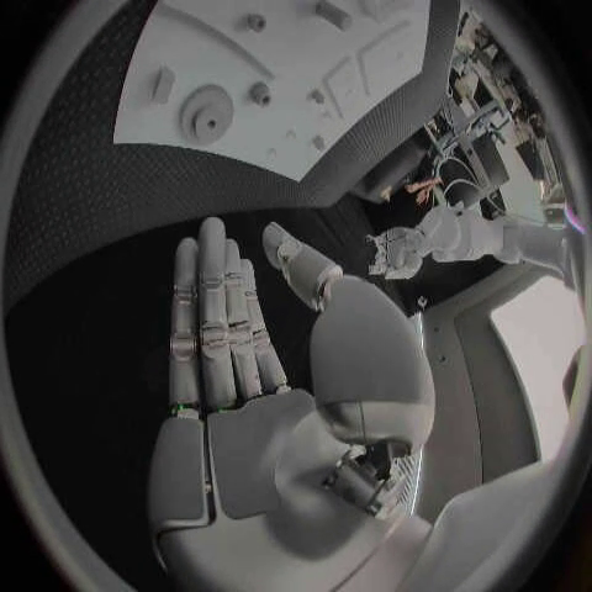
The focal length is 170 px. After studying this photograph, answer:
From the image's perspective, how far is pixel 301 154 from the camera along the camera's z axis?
30.9 cm

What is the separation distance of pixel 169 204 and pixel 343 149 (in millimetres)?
426

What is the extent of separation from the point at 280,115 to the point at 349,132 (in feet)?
0.738

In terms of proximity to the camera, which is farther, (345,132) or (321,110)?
(345,132)

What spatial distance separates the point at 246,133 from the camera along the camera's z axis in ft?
0.624

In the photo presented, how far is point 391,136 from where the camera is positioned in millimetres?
411

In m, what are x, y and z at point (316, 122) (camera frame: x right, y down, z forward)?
(0.045, -0.253, 0.239)

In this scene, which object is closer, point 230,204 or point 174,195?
point 174,195

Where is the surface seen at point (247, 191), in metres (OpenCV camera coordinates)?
(-0.094, -0.178, 0.321)

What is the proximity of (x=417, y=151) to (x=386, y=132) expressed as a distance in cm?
99.4

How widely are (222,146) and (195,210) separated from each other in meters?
0.120

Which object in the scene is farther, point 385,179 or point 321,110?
point 385,179

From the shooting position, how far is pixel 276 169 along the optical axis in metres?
0.309

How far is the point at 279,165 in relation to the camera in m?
0.302

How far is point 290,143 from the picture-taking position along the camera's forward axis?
259 mm

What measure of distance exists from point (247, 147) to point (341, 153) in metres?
0.302

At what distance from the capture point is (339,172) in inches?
19.38

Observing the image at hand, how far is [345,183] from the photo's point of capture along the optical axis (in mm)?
622

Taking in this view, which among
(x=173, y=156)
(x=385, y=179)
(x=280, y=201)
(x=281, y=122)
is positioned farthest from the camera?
(x=385, y=179)

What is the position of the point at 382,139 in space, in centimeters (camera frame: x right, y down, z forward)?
(30.6, -41.9, 41.4)

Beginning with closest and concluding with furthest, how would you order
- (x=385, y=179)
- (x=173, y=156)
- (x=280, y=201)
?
(x=173, y=156), (x=280, y=201), (x=385, y=179)

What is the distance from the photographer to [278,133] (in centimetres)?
22.2

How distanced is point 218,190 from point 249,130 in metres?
0.110
